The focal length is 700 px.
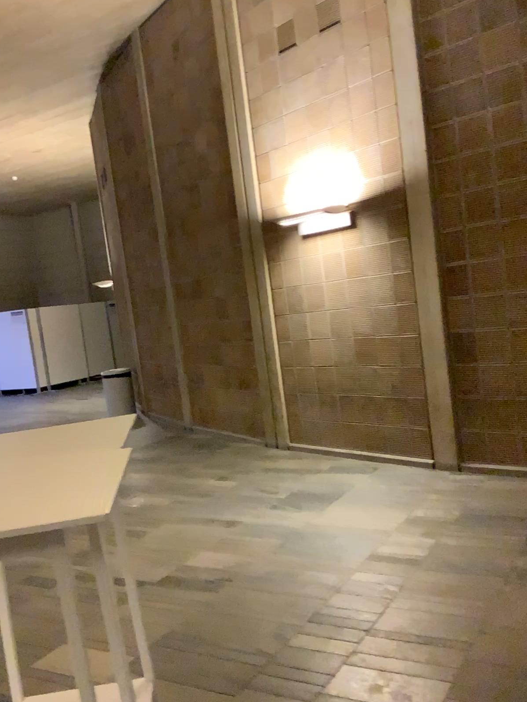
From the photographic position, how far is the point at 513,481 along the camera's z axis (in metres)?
4.93

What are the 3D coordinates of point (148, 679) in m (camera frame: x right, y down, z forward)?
(-0.36, 1.04, 2.19)

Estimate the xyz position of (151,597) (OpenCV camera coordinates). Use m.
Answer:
(-0.59, 1.31, 3.69)

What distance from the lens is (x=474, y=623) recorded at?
119 inches

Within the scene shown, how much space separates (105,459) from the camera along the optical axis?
163 cm

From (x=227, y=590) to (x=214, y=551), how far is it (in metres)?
0.61

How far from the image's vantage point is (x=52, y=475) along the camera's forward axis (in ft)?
5.03

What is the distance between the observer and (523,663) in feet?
8.82

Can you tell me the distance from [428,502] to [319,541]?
912 millimetres

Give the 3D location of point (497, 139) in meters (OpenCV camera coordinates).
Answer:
(1.62, -1.47, 4.89)

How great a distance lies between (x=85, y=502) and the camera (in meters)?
1.31

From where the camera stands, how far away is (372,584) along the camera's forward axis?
3.53 m

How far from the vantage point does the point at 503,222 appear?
4924mm

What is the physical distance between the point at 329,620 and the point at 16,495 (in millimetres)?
2180

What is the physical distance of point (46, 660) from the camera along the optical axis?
9.23 ft
